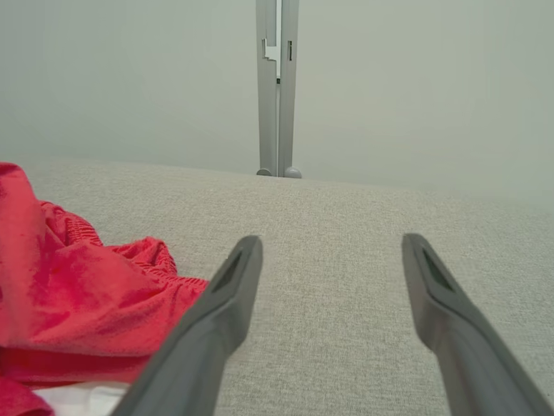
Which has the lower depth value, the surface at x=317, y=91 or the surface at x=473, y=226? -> the surface at x=473, y=226
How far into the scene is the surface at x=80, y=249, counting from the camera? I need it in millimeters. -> 210mm
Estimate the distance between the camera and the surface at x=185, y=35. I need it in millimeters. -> 701mm
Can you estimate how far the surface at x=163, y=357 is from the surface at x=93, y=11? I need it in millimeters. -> 819mm
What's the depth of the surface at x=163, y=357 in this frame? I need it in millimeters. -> 71mm
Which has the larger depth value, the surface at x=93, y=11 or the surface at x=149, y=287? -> the surface at x=93, y=11
